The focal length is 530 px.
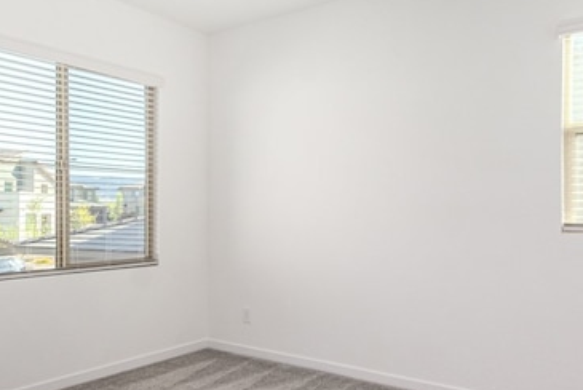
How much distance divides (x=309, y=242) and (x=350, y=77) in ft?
4.13

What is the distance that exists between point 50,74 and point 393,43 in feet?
7.62

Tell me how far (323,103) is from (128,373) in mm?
2447

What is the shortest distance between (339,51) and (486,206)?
154 centimetres

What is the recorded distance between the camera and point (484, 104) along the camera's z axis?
3.28 meters

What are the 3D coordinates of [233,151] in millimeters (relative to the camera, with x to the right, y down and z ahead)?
(-491, -374, 4524)

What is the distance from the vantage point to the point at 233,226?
4515mm

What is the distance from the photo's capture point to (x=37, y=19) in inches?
134

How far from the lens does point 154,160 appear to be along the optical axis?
426 centimetres

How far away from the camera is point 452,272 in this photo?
340 cm

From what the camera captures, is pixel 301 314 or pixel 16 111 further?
pixel 301 314

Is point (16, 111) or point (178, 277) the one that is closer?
point (16, 111)

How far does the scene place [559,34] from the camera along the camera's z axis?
119 inches

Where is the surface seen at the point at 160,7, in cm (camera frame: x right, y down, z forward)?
(-100, -143, 403)

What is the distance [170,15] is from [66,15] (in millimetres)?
876

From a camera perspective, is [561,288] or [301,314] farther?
[301,314]

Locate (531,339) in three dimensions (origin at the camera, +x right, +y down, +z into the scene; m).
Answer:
(1.38, 0.83, 3.12)

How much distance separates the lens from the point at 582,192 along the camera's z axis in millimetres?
3022

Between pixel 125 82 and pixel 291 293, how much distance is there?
2.06 meters

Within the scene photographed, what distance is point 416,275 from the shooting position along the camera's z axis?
3542 mm

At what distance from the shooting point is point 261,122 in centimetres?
436
